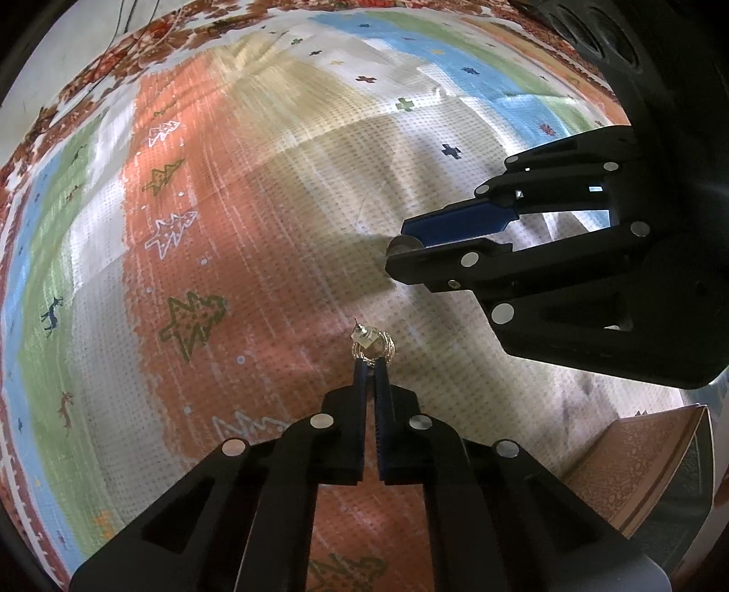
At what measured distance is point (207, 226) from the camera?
142 millimetres

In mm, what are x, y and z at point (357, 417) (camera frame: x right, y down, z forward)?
(-4, 35, 79)

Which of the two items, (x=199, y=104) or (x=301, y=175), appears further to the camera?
(x=199, y=104)

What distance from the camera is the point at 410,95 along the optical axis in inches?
7.33

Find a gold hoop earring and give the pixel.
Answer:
[370, 341]

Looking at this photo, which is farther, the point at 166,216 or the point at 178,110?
the point at 178,110

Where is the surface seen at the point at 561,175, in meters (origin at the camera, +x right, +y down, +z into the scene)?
(0.079, -0.051, 0.086)

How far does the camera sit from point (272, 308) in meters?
0.128

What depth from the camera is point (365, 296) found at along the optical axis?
132mm

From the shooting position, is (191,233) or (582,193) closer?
(582,193)

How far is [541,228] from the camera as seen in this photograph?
0.504 ft

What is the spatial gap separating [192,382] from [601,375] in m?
0.223

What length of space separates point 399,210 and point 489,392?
10.6 cm

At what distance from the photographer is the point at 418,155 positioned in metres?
0.164

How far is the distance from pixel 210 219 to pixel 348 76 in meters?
0.185

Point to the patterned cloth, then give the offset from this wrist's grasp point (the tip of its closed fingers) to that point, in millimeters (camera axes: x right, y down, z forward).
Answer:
(274,228), offset (-52, -74, 13)

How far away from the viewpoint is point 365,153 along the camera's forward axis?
6.37 inches

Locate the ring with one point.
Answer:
[400, 242]

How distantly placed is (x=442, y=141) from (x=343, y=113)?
0.248ft

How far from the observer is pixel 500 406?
0.115 m
